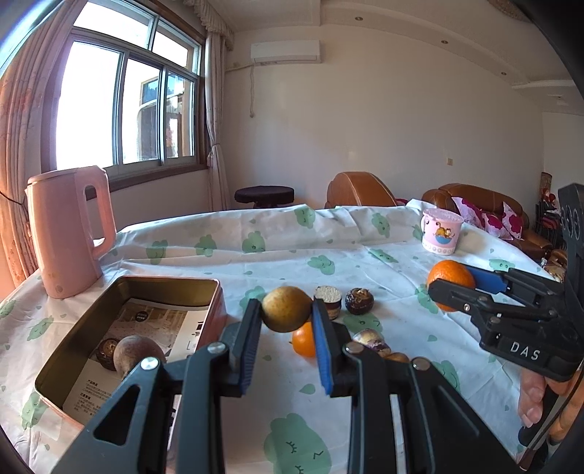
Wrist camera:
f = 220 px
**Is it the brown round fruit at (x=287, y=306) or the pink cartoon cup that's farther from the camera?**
pink cartoon cup

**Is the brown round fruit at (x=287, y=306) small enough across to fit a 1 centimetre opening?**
Nope.

